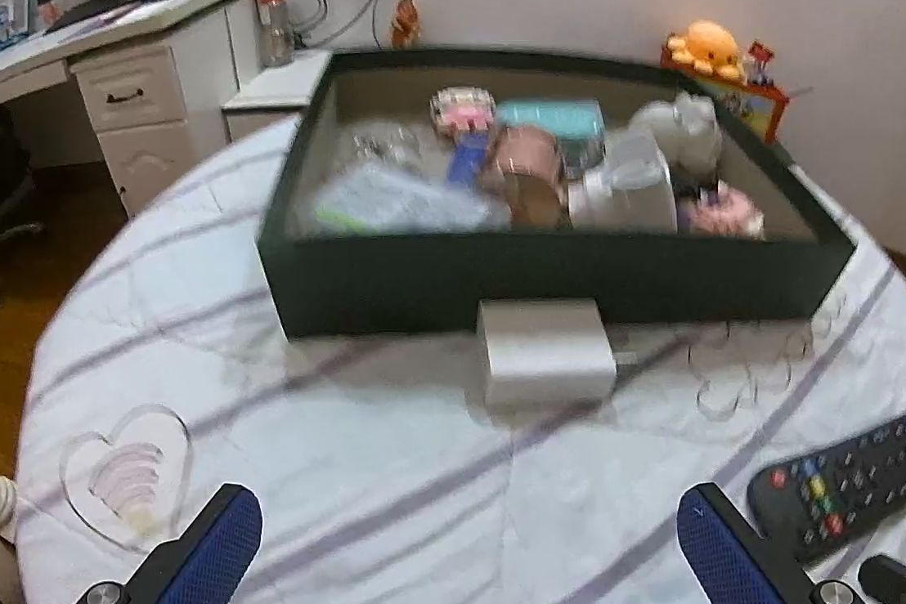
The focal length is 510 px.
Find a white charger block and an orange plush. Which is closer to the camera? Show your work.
White charger block: at (543, 353), depth ≈ 18.9 cm
Orange plush: at (710, 46), depth ≈ 96.2 cm
Compare the depths: 18.9 < 96.2
Answer: white charger block
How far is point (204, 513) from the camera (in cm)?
9.1
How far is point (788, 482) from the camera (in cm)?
16.3
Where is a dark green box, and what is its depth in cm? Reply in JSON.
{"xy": [559, 288], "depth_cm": 20.2}
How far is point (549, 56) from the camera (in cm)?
33.6
